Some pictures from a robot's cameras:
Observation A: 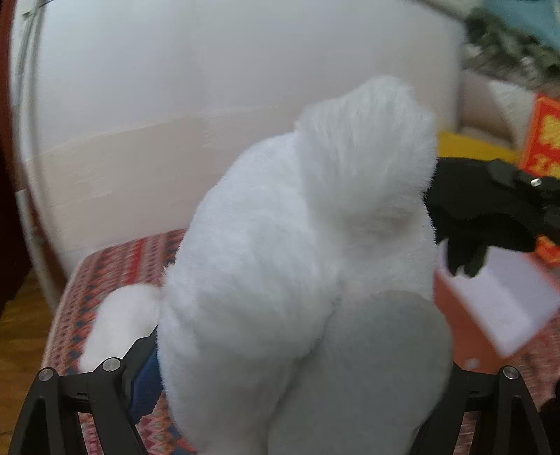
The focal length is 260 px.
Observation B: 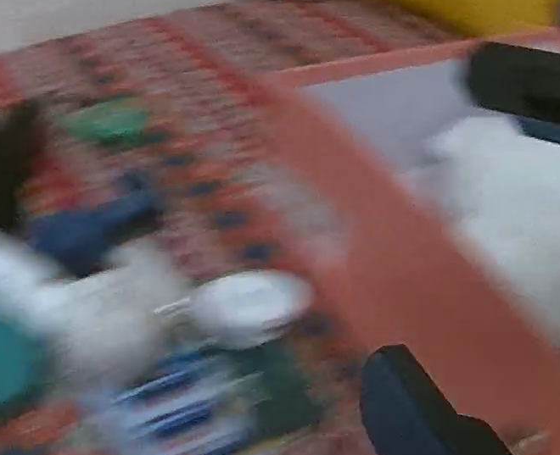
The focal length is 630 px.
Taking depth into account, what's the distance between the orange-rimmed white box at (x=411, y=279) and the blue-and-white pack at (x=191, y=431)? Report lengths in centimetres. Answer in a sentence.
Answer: Measured in 3D, the distance from the orange-rimmed white box at (x=411, y=279) to the blue-and-white pack at (x=191, y=431) is 14.9cm.
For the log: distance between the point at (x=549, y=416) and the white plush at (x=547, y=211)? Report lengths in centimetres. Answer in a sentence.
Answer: The distance from the point at (x=549, y=416) to the white plush at (x=547, y=211) is 19.5cm.
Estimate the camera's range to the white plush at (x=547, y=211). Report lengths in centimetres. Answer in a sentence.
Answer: Looking through the camera, the white plush at (x=547, y=211) is about 42.4cm away.
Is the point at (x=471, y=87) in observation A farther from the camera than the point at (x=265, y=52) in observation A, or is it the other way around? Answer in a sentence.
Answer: Comparing the point at (x=265, y=52) in observation A and the point at (x=471, y=87) in observation A, the more distant object is the point at (x=471, y=87) in observation A.
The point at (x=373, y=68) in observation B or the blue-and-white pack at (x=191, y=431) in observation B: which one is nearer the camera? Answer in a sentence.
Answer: Depth-wise, of the point at (x=373, y=68) in observation B and the blue-and-white pack at (x=191, y=431) in observation B, the nearer is the blue-and-white pack at (x=191, y=431) in observation B.
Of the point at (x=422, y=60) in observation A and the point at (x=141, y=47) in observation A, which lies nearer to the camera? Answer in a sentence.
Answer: The point at (x=422, y=60) in observation A and the point at (x=141, y=47) in observation A differ in depth, and the closer of them is the point at (x=141, y=47) in observation A.
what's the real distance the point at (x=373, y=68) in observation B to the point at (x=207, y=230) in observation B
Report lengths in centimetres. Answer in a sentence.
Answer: Measured in 3D, the distance from the point at (x=373, y=68) in observation B to the point at (x=207, y=230) in observation B is 17.3cm.
